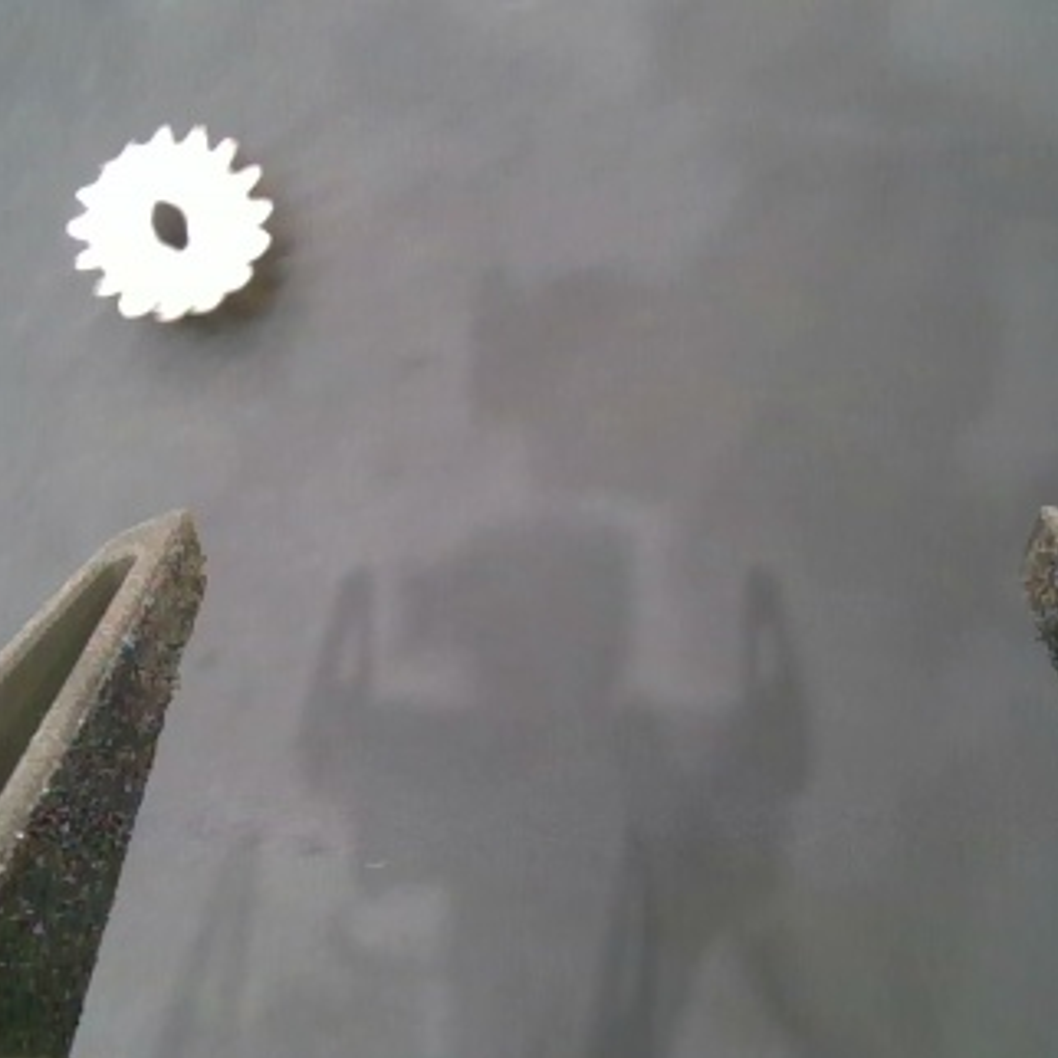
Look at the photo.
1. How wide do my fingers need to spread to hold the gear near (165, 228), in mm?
Probably around 43 millimeters.
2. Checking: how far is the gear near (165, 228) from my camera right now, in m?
Roughly 0.255 meters.
